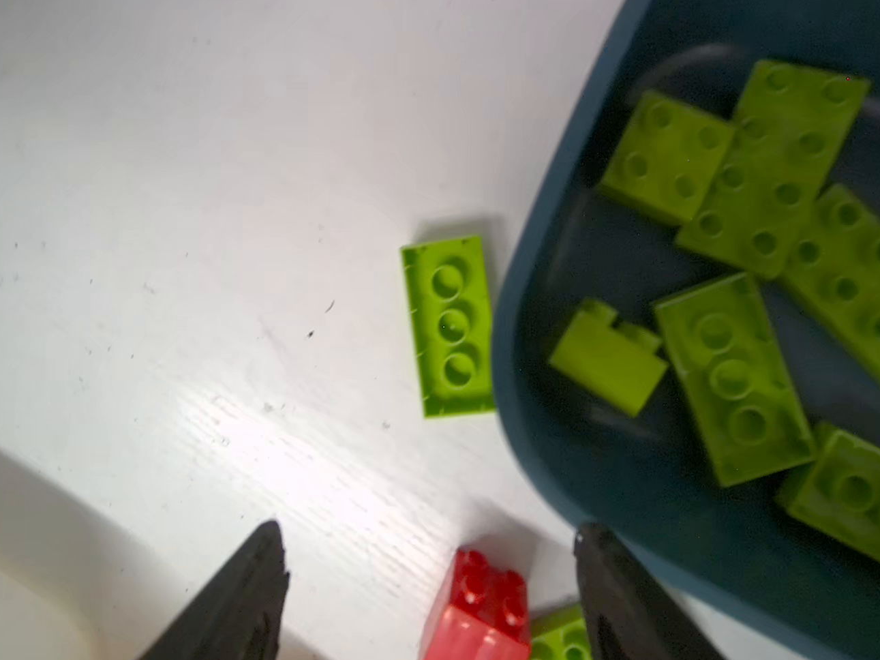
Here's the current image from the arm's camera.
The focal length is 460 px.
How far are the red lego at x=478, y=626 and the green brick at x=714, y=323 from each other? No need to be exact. 13 cm.
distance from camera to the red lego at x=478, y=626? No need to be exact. 16 cm.
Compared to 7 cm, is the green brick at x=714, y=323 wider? No.
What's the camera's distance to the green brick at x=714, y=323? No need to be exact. 16 cm.
